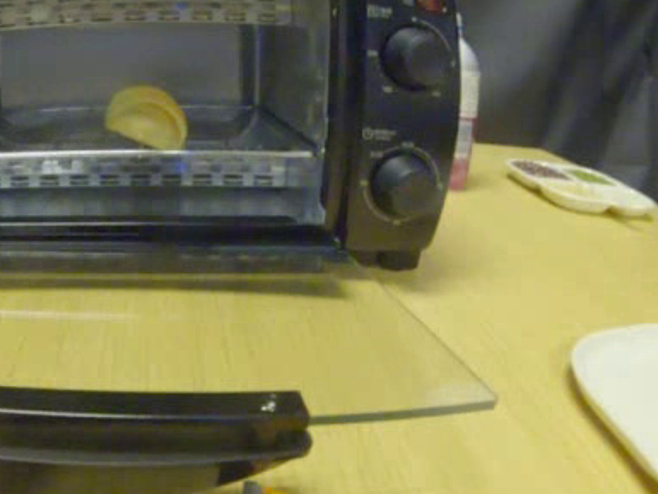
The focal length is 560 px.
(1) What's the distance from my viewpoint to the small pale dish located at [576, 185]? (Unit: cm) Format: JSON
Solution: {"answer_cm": 59.1}
